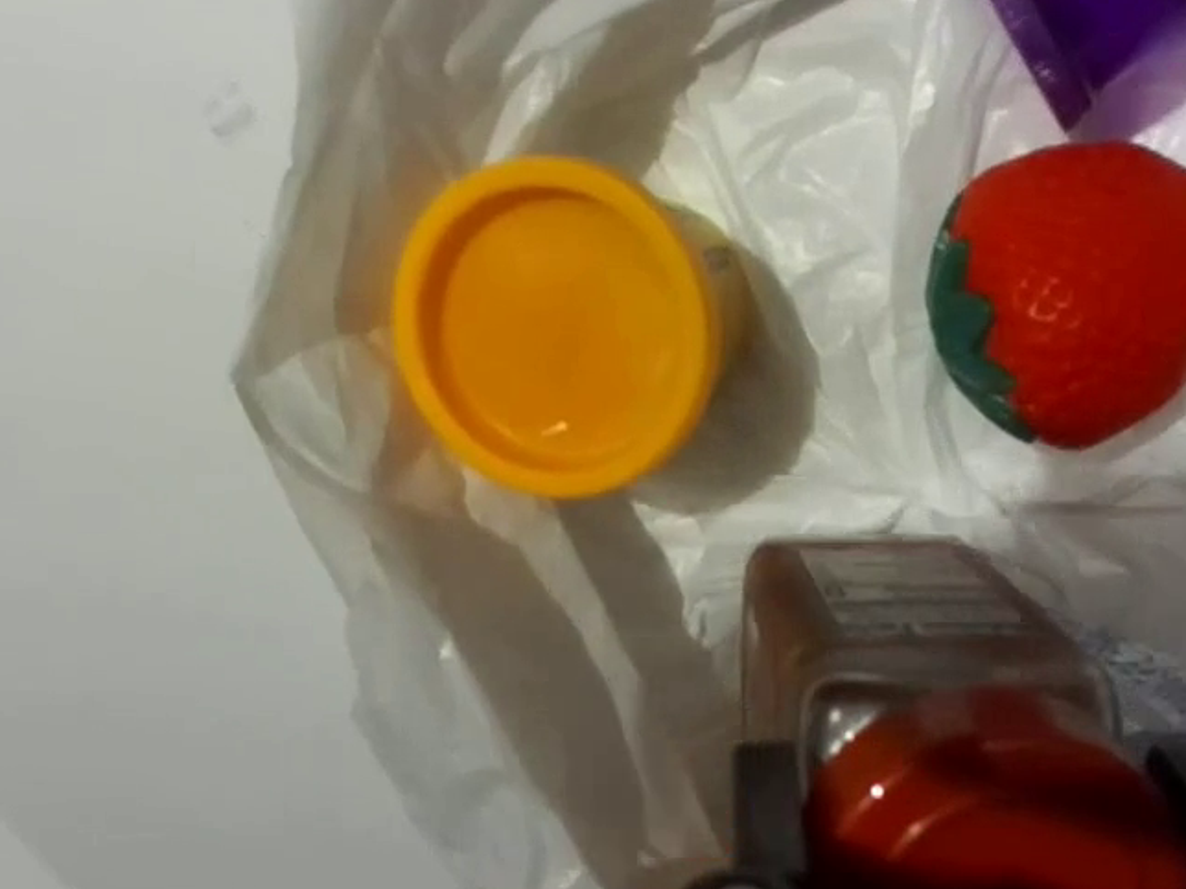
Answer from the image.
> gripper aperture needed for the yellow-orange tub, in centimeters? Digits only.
5.2
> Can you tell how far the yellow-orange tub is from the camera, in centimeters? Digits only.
20.7
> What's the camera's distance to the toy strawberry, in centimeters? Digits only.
19.8
